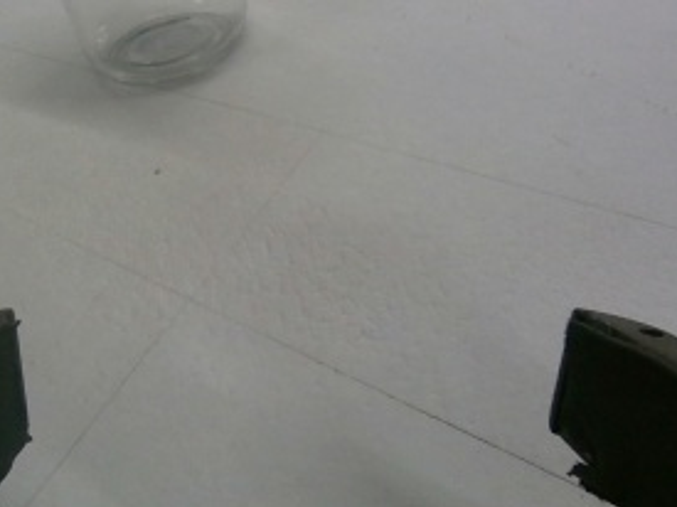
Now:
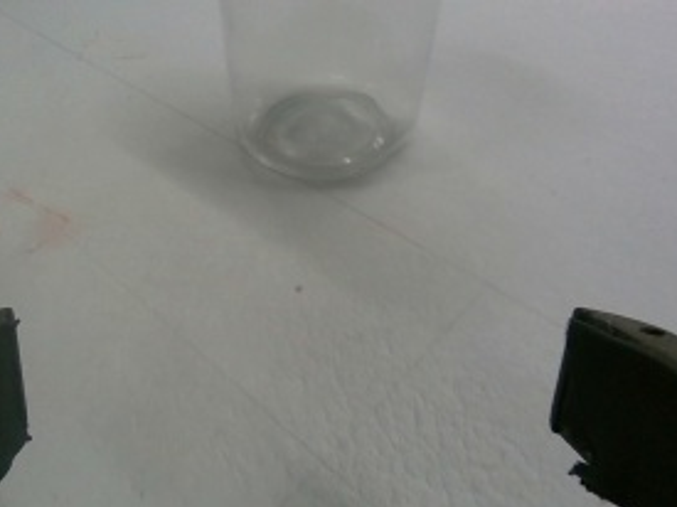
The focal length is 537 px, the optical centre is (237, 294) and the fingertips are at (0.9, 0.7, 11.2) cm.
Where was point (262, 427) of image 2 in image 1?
[134, 285]
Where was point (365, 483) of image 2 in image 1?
[228, 306]
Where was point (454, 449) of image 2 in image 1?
[302, 261]
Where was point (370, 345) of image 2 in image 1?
[224, 201]
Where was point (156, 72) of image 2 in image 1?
[9, 26]
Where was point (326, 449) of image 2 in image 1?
[191, 288]
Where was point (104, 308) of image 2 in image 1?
out of view
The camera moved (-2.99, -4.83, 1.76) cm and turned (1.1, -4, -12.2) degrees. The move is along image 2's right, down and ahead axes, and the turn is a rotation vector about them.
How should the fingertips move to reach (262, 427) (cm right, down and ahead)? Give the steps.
In image 1: (134, 285)
Lens distortion: small
With the camera's turn undone = (134, 285) rotated by (-1.1, 4, 12.2) degrees = (175, 278)
Shift in y = 278 - 427 = -149 px
Pixels from centre = 278 - 294 = -16 px
Depth = (focal length * move down - pixels from centre * move ahead) / shift = (537 * (-4.83) - (-16) * 1.76) / (-149) = (-2593.71 - (-28.16)) / (-149) = -2565.55 / (-149) = 17.2 cm
Right of the camera = (x - centre x) * depth / focal length = (262 - 237) * 17.2 / 537 = 0.8 cm
Down from the camera = (y - centre y) * depth / focal length = (427 - 294) * 17.2 / 537 = 4.3 cm
From the fingertips = (right, down, depth) - fingertips = (0.8, 4.3, 17.2) - (0.9, 0.7, 11.2) = (-0.1, 3.6, 6.0) cm
Between the fingers? no
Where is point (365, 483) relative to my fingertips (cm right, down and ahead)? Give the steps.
In image 1: (228, 306)
Lens distortion: small
With the camera's turn undone = (228, 306) rotated by (-1.1, 4, 12.2) degrees = (262, 318)
Shift in y = 318 - 483 = -165 px
Pixels from centre = 318 - 294 = 24 px
Depth = (focal length * move down - pixels from centre * move ahead) / shift = (537 * (-4.83) - 24 * 1.76) / (-165) = (-2593.71 - 42.24) / (-165) = -2635.95 / (-165) = 16.0 cm
Right of the camera = (x - centre x) * depth / focal length = (365 - 237) * 16.0 / 537 = 3.8 cm
Down from the camera = (y - centre y) * depth / focal length = (483 - 294) * 16.0 / 537 = 5.6 cm
From the fingertips = (right, down, depth) - fingertips = (3.8, 5.6, 16.0) - (0.9, 0.7, 11.2) = (2.9, 4.9, 4.8) cm
Between the fingers? no
